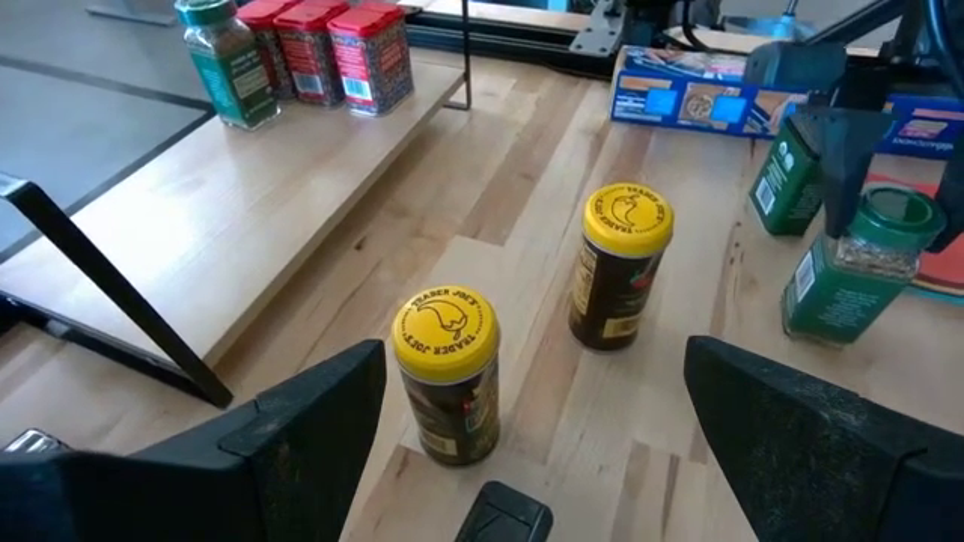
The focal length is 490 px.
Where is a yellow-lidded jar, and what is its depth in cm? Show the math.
Location: (446, 324)
Edge pixels: (402, 375), (497, 375)
Span in pixels = 497 − 402 = 95 px
Physical span ≈ 4.5 cm
Distance from the camera = focal length × physical span ÷ span in pixels = 490 × 4.5 ÷ 95 = 23.2 cm
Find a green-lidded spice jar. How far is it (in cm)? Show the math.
Location: (851, 277)
Edge pixels: (792, 335), (924, 196)
Span in pixels = √((924 − 792)² + (335 − 196)²) = 192 px
Physical span ≈ 11.4 cm
Distance from the camera = focal length × physical span ÷ span in pixels = 490 × 11.4 ÷ 192 = 29.1 cm
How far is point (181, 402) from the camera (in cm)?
31.8
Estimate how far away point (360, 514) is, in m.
0.27
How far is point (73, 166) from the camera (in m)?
2.11
